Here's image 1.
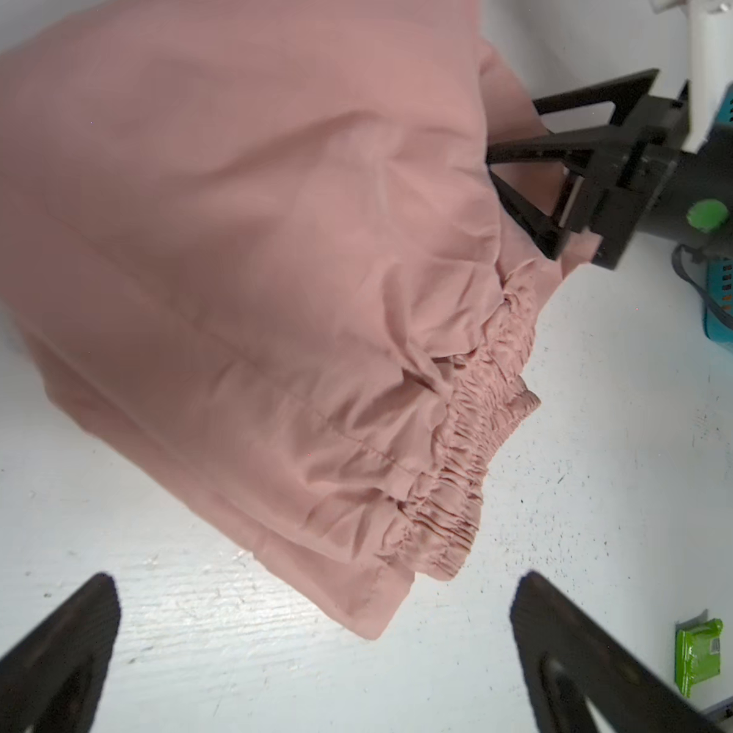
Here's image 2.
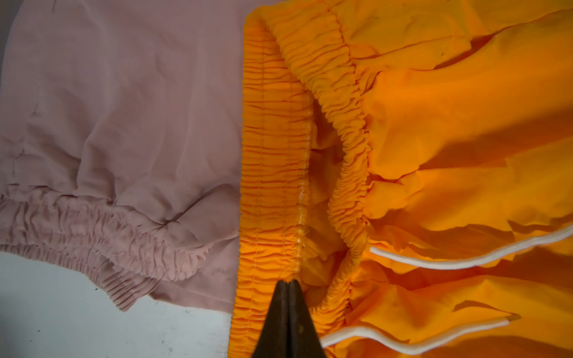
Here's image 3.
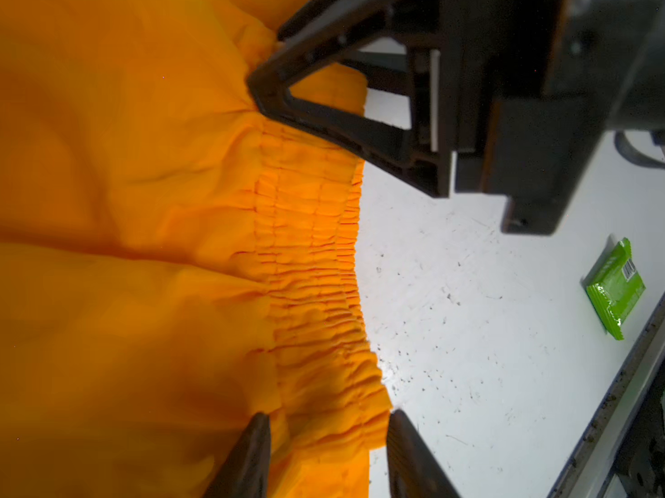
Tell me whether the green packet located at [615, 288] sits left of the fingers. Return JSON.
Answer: {"result": false}
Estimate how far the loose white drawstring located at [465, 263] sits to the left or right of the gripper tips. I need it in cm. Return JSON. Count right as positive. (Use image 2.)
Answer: {"right_cm": 12.1}
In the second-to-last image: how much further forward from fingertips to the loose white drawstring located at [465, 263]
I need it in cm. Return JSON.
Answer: {"result_cm": 3.2}
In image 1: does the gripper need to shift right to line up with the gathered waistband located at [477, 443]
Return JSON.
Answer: {"result": true}
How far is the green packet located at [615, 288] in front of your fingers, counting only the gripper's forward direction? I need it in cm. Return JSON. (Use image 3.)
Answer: {"result_cm": 17.4}
